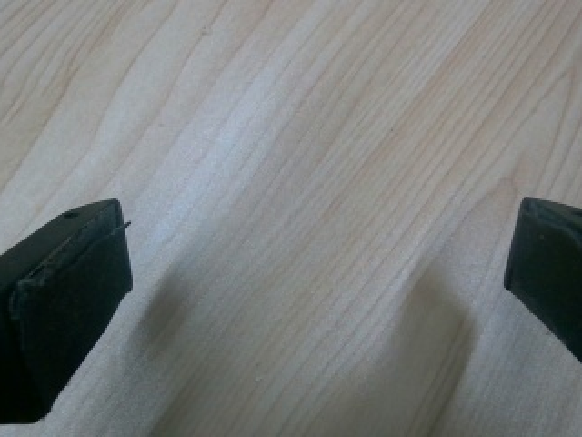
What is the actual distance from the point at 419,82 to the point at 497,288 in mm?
71

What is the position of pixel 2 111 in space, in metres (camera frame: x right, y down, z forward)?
(-0.091, -0.034, 0.124)

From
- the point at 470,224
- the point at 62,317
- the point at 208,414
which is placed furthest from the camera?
the point at 470,224

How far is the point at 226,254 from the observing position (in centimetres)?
11.0

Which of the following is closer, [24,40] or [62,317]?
[62,317]

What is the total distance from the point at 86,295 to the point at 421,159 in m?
0.10

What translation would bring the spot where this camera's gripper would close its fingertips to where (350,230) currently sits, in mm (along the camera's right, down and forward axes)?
(8, 1, 2)

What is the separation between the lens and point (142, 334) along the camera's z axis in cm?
10.2

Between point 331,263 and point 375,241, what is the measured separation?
0.047ft

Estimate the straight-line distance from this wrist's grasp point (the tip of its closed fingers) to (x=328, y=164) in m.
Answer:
0.02

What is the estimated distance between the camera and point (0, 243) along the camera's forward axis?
10.9 cm

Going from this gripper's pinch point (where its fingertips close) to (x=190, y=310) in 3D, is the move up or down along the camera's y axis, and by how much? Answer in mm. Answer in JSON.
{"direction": "down", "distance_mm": 22}

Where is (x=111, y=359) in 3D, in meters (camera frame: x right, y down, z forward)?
(-0.045, 0.036, 0.099)

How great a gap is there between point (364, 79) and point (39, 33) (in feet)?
0.37

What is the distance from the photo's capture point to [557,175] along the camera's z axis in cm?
12.3

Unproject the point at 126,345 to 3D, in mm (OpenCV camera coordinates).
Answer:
(-42, 32, 100)

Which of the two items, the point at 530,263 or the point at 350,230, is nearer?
the point at 530,263

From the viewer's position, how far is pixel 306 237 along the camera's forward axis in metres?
0.11

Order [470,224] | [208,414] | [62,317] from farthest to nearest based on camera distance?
[470,224] > [208,414] > [62,317]

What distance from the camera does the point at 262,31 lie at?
0.459ft

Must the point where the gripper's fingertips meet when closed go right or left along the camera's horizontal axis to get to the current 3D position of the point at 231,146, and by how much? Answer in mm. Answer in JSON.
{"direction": "left", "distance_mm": 28}

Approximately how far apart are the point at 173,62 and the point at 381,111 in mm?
72

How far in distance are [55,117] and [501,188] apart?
0.14 meters

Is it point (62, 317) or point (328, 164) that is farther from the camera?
point (328, 164)

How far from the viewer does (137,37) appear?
13.7cm

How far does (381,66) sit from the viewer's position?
0.446ft

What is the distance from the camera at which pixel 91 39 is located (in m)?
0.14
